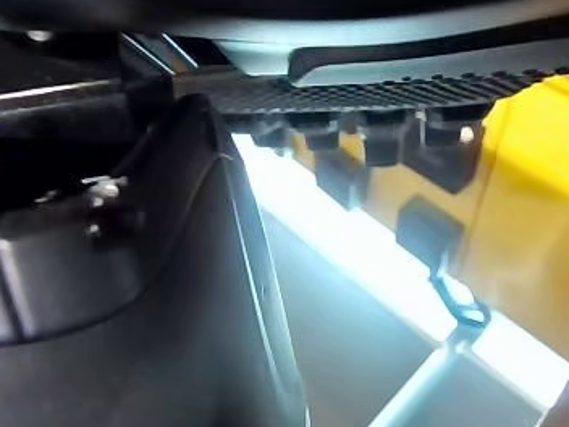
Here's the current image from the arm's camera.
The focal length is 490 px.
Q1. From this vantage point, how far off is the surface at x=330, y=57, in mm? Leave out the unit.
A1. 64

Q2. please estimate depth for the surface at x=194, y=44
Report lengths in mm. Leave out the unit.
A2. 76

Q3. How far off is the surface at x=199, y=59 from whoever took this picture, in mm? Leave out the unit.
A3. 78

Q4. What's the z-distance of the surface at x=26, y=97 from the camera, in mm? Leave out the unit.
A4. 62

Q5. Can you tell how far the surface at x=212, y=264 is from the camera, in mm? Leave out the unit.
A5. 62

